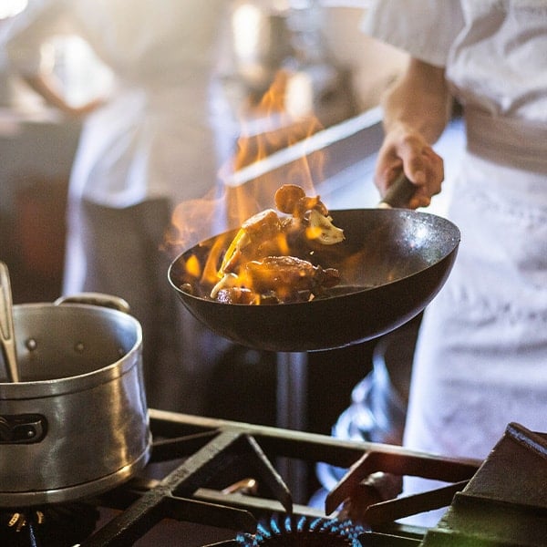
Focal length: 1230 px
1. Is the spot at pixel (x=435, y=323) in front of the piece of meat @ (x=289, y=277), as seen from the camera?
no
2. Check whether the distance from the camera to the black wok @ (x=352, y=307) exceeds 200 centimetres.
no
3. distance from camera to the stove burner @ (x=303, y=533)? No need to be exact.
113 centimetres
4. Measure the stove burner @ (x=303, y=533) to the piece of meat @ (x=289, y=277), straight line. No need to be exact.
24 centimetres
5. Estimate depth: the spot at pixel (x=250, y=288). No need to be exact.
118 centimetres
